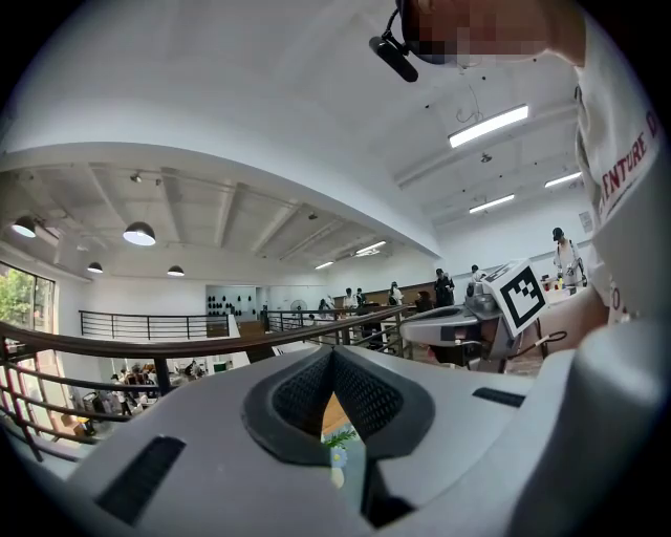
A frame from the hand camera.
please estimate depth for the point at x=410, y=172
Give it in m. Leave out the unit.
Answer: 2.732
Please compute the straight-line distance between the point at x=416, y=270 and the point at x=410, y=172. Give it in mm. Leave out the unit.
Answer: 3317
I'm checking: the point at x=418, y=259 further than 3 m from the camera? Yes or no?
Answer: Yes.
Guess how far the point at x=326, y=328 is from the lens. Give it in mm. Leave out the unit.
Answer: 1155
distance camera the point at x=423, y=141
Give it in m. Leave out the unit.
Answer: 2.063
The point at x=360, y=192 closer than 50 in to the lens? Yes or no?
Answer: No.
